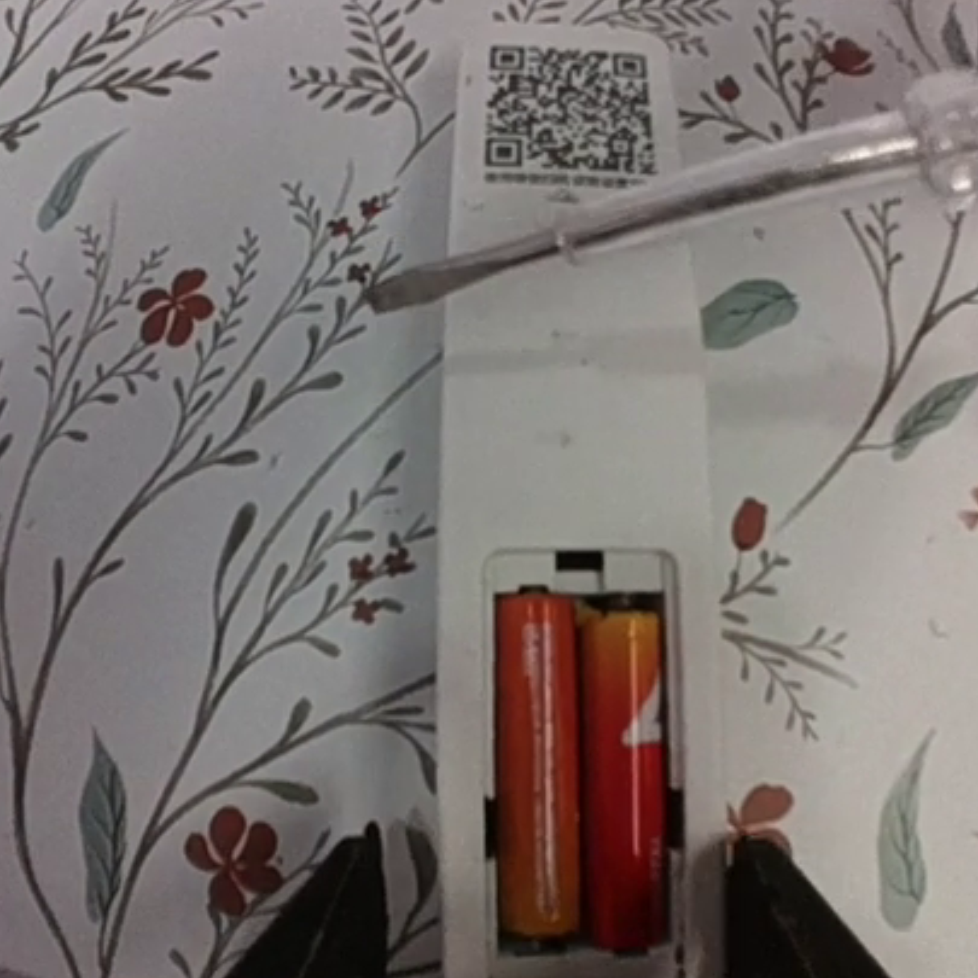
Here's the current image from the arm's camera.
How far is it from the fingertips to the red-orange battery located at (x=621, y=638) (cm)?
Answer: around 3 cm
